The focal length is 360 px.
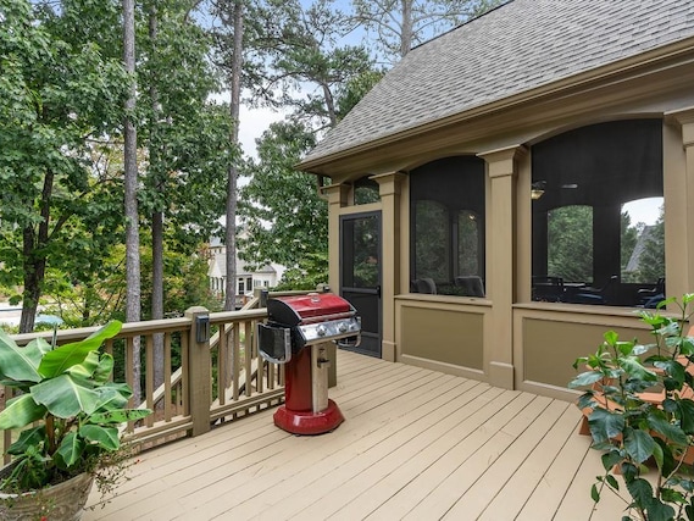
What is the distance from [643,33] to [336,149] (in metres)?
3.62

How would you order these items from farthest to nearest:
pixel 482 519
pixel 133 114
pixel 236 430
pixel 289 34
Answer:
pixel 289 34, pixel 133 114, pixel 236 430, pixel 482 519

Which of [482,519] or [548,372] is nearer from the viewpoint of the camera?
[482,519]

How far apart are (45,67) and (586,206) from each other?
7.84m

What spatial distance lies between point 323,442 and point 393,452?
0.52m

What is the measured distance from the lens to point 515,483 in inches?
89.9

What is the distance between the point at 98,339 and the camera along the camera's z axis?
171cm

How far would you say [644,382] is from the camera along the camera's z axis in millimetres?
1336

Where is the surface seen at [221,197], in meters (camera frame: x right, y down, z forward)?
(-3.06, -1.54, 8.66)

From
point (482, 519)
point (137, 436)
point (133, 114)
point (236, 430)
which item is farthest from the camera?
point (133, 114)

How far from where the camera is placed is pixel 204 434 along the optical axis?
2.81 metres

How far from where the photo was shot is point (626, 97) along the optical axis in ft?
11.0

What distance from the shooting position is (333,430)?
2.92 metres

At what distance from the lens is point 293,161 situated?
32.8 ft

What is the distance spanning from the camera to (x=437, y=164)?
15.9ft

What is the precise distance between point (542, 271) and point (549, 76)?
1.99 m

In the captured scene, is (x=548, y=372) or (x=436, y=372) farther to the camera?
(x=436, y=372)

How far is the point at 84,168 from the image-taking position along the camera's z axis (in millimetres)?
6521

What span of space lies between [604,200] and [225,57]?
10243 mm

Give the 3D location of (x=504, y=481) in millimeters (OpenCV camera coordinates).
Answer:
(974, 1375, 2305)

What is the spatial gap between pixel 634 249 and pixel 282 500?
373 centimetres

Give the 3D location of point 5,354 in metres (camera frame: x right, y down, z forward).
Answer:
(-1.53, 0.42, 1.55)

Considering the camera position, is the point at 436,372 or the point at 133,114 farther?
the point at 133,114
